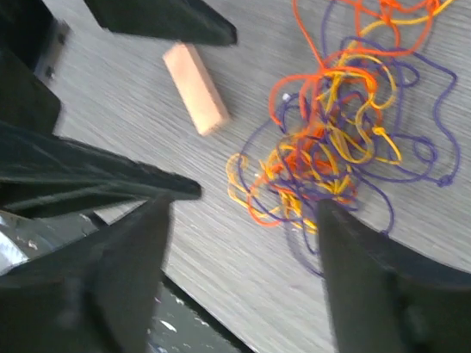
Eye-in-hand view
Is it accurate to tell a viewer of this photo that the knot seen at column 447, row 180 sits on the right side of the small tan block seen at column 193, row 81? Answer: yes
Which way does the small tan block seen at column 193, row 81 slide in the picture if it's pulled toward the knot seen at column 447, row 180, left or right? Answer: right
